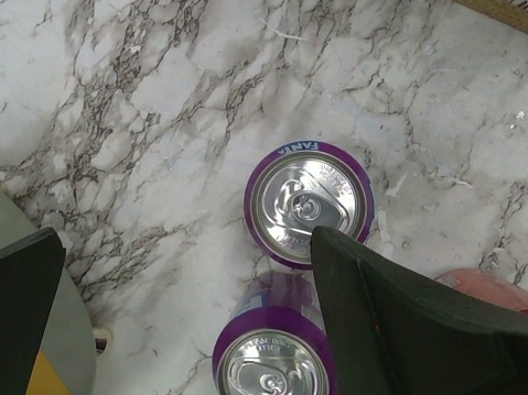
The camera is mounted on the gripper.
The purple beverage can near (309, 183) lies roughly 0.08 m from the fingertips.
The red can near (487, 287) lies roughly 0.19 m from the fingertips.
